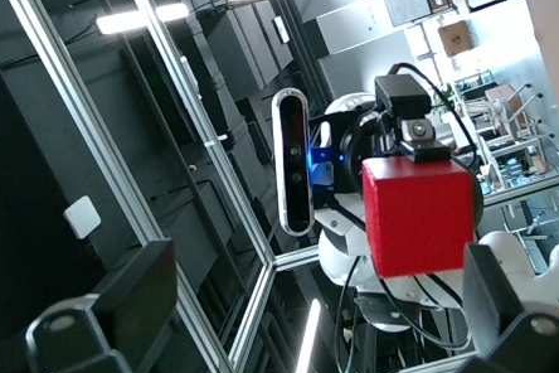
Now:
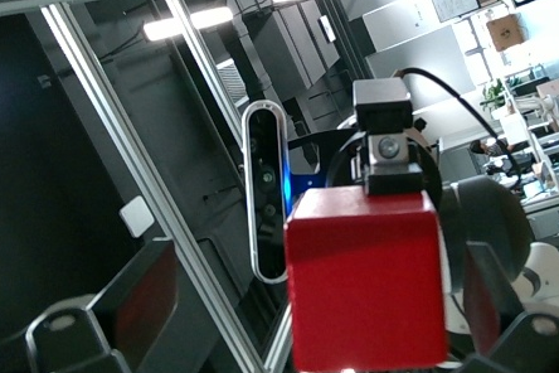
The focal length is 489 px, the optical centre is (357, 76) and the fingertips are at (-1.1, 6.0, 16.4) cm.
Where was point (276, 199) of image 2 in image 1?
[301, 168]
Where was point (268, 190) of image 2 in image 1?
[295, 162]
